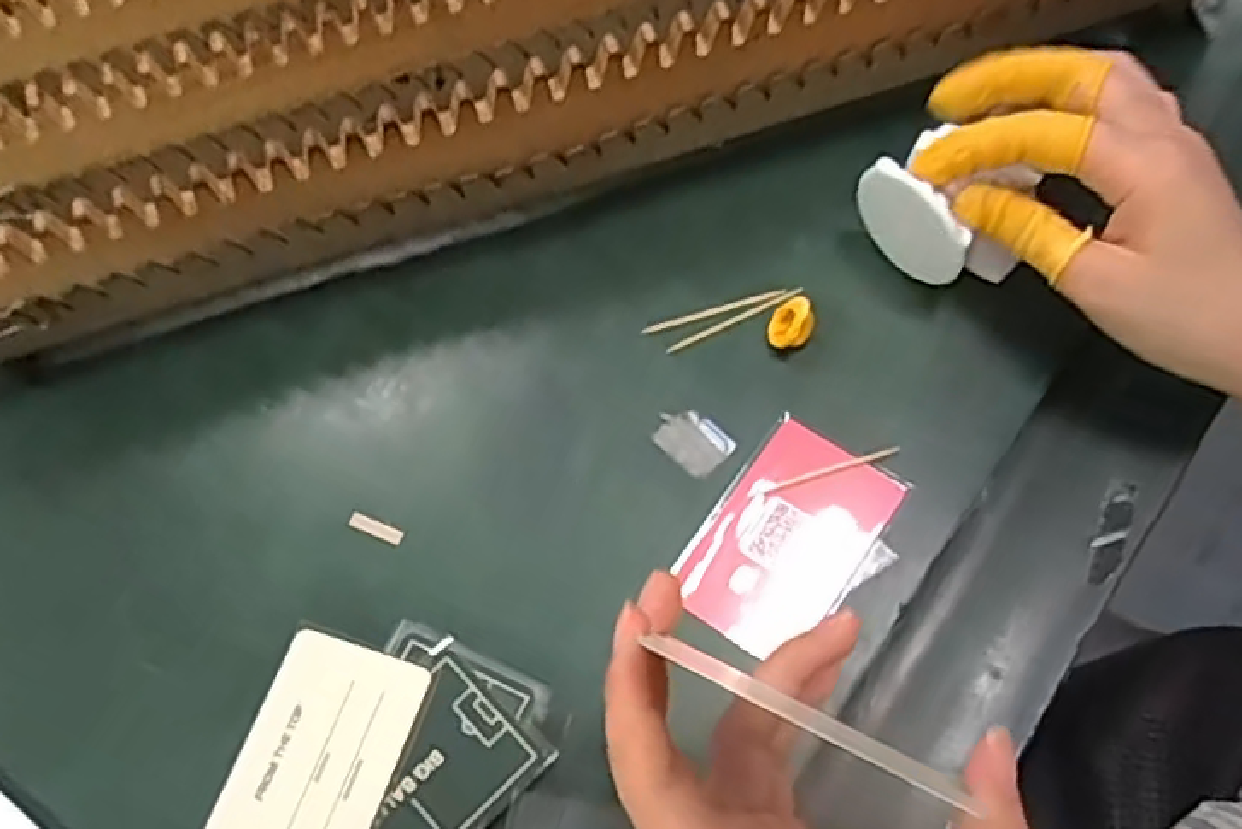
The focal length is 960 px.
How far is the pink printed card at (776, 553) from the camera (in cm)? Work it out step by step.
Edges: (861, 456), (727, 642)
Real size ≈ 8.7 cm
Apparent size = √((861 − 727)² + (642 − 456)²) = 229 px
Depth = focal length × real size / apparent size = 960 × 8.7 / 229 = 36.5 cm
